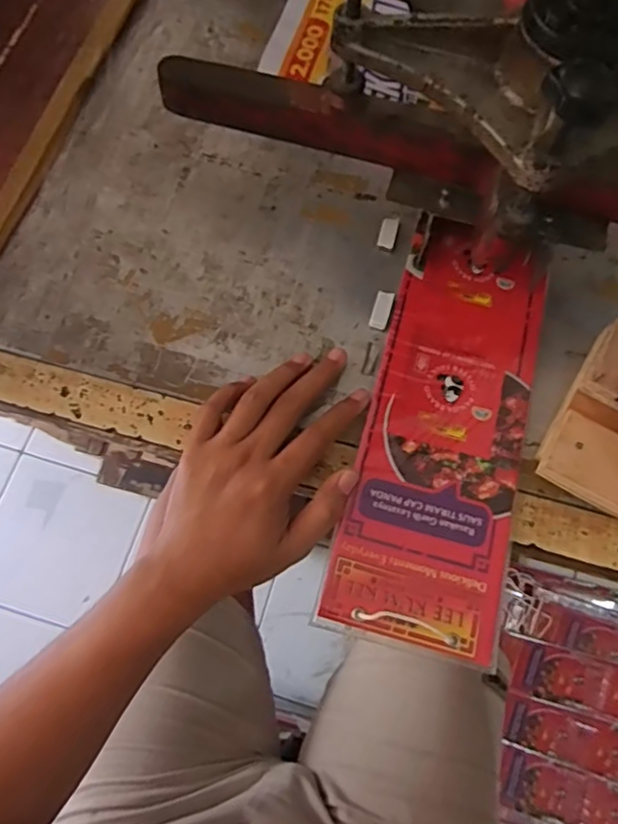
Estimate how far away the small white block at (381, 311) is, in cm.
43.1
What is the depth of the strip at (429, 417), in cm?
40.7
